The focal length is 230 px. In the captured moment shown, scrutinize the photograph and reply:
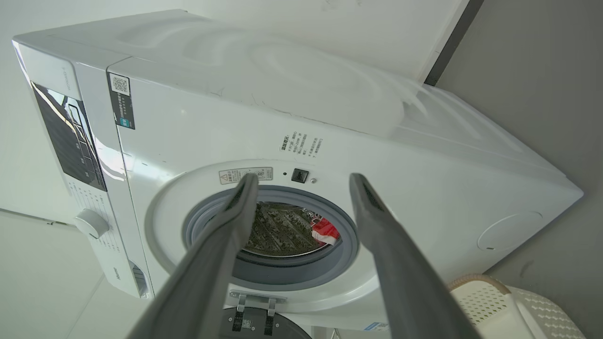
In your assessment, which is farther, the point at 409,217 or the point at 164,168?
the point at 409,217

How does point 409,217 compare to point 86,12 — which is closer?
point 409,217

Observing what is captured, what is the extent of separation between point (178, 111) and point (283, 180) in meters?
0.169

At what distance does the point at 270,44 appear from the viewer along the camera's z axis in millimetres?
572

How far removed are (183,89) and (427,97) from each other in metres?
0.573

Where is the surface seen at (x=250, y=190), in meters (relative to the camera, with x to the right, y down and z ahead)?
(-0.021, 0.010, 0.100)

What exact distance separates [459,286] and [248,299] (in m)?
0.472

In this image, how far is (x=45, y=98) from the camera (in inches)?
10.70

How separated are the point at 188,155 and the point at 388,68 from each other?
30.22 inches

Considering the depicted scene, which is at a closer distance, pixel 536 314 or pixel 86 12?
pixel 536 314

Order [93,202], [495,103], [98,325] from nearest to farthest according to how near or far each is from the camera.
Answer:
[93,202] < [495,103] < [98,325]

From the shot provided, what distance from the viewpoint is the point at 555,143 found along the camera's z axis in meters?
0.429

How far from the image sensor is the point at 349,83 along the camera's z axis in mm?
471

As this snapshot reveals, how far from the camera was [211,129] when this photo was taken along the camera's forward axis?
0.281 metres

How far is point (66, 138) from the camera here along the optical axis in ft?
1.003

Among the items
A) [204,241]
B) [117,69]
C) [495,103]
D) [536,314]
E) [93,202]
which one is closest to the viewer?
[204,241]

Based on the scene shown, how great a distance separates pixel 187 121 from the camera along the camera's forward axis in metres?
0.276

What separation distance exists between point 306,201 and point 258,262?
32.4cm

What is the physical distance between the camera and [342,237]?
17.16 inches

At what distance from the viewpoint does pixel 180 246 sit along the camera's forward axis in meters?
0.462

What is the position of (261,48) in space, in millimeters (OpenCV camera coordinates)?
(-86, -261, 505)

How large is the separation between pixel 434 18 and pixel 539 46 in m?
0.321

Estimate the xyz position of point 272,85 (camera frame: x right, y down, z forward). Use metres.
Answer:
(-0.040, -0.118, 0.331)
